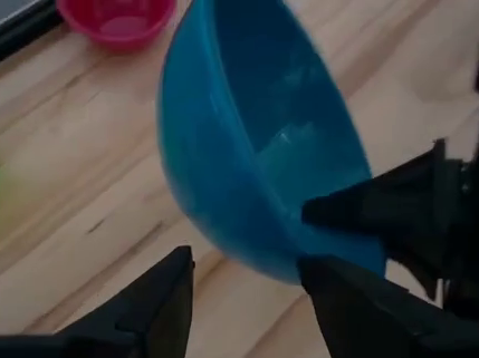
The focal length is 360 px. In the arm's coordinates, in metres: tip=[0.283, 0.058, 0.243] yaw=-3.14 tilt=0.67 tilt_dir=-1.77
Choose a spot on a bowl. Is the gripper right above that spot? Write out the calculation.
Bowl: pixel (122, 23)
Going straight down, the gripper lands at: (197, 301)
Offset right in the picture ≈ -0.091 m
Offset up in the picture ≈ 0.294 m
Picture right, in the arm's axes = (cos(yaw), sin(yaw)) = (cos(-3.14), sin(-3.14)) = (-1.000, -0.002)
Picture up, in the arm's axes = (-sin(yaw), cos(yaw)) = (0.002, -1.000)
Move = offset right × picture right + offset up × picture up = -0.091 × (-1.000, -0.002) + 0.294 × (0.002, -1.000) = (0.092, -0.294) m
Target = tip + move = (0.283, 0.058) + (0.092, -0.294) = (0.375, -0.236) m
Distance to move = √(0.092² + (-0.294)²) = 0.308 m
Lined up (within 0.02 m)? 0.308 ≥ 0.02, so no
